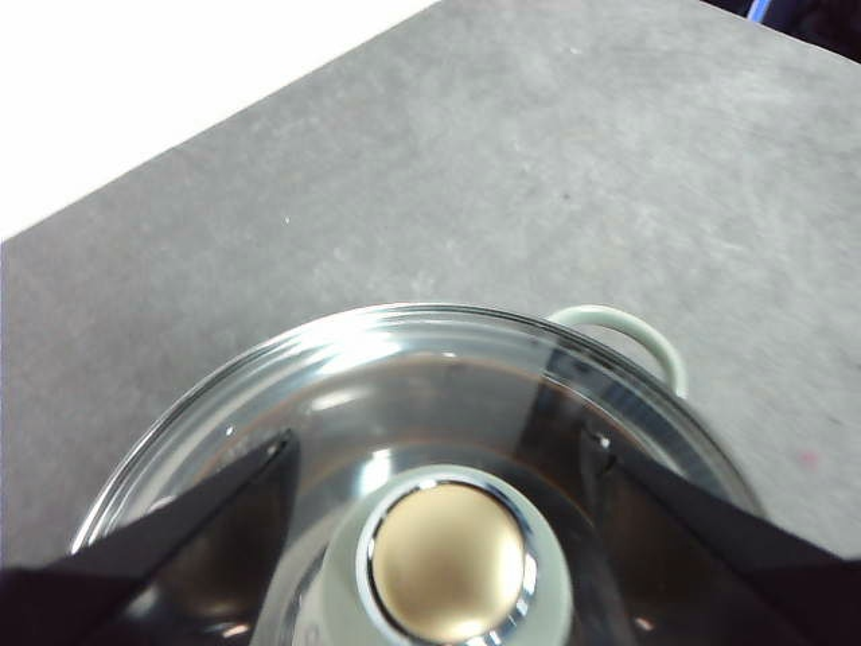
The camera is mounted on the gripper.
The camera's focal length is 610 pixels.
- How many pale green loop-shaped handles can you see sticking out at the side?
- I can see one pale green loop-shaped handle.
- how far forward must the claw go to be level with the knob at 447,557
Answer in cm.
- 1.1 centimeters
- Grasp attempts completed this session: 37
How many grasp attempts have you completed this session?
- I have completed 37 grasp attempts this session.
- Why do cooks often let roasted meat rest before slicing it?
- Resting helps the meat hold on to its juices when it is cut.
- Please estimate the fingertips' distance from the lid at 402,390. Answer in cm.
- 13.6 centimeters
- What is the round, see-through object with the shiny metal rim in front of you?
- It is a glass pot lid.
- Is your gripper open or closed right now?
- My gripper is open.
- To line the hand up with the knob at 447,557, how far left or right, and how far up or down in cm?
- Right by 0.2 centimeters, then down by 3.9 centimeters
